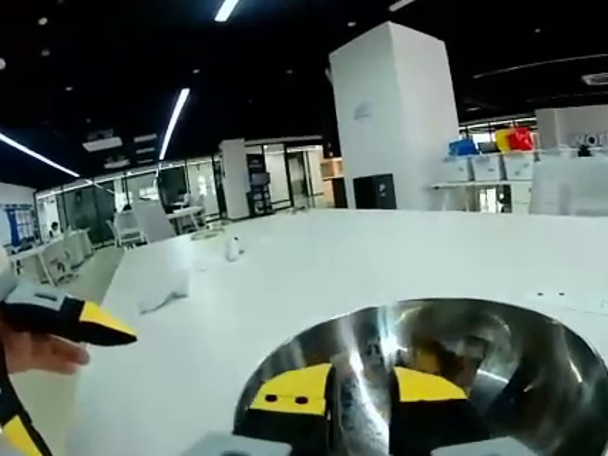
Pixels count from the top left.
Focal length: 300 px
pixel (231, 413) camera depth = 24 cm
pixel (190, 264) camera distance = 92 cm
direct distance pixel (231, 413)–pixel (212, 267) = 62 cm
